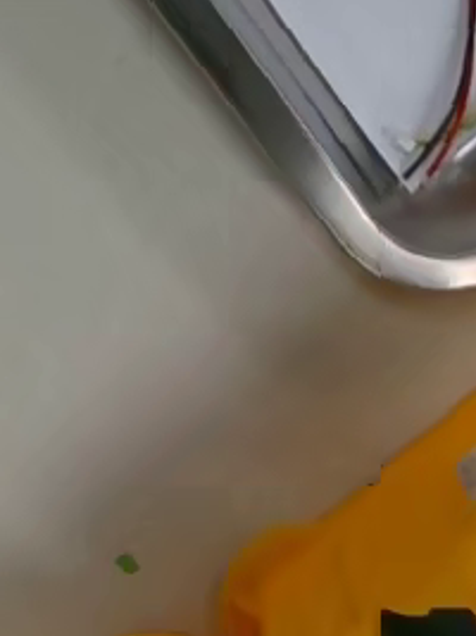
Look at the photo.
Query: Estimate the camera's range to point column 372, row 29. [meters]
Result: 0.247 m
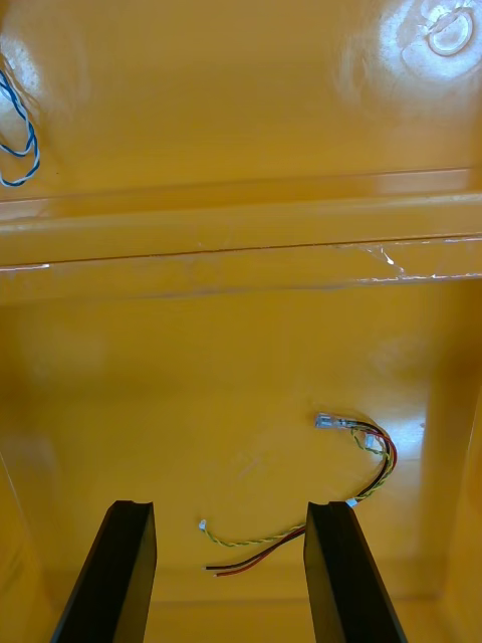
Query: Estimate the camera's range to point column 146, row 86. [meters]
Result: 0.177 m
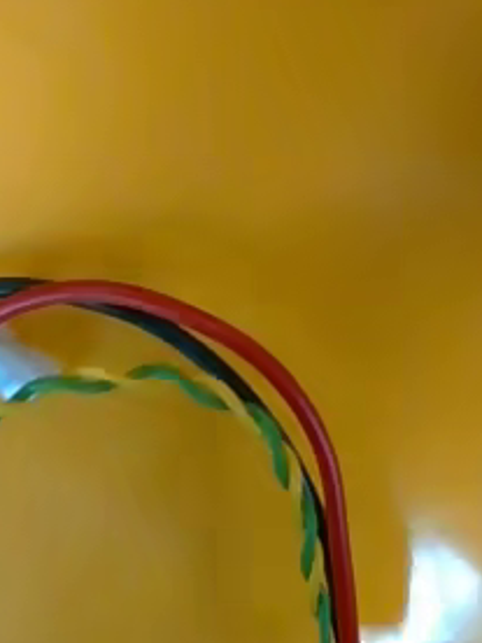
Query: Estimate the camera's range to point column 78, row 64. [meters]
Result: 0.084 m
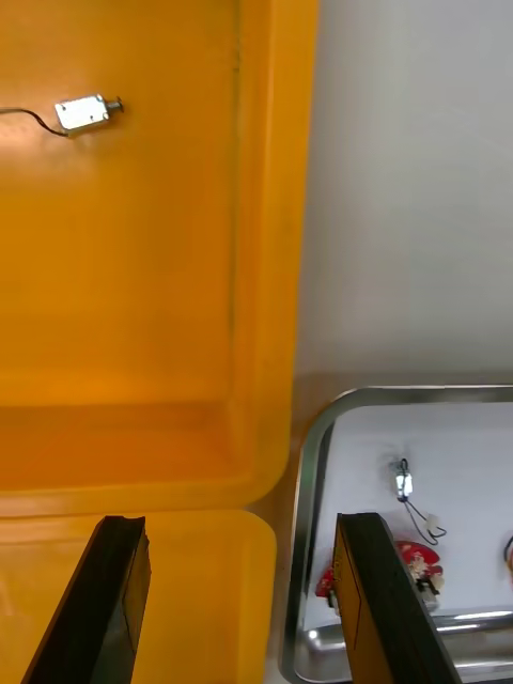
Query: Estimate the camera's range to point column 401, row 238. [meters]
Result: 0.231 m
